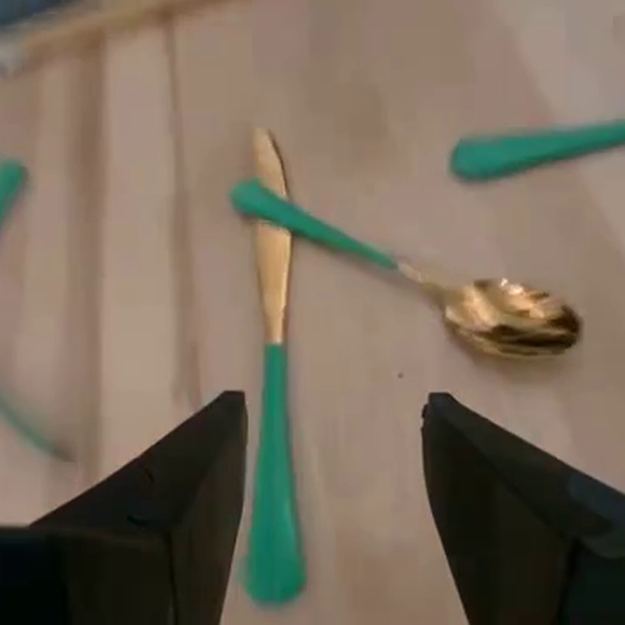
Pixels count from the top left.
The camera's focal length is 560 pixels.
From the tips of the fingers, how far forward along the approach axis is the spoon at x=509, y=320? 3.8 inches
Need to know: does aligning with the knife at x=271, y=375 require a leftward move of the jaws? Answer yes or no. yes
Is the pointing axis of your fingers within 2 inches of the spoon at x=509, y=320? Answer yes or no. no
With 1.9 inches more along my pointing direction, would I still be short of the knife at x=271, y=375? Answer yes or no. yes
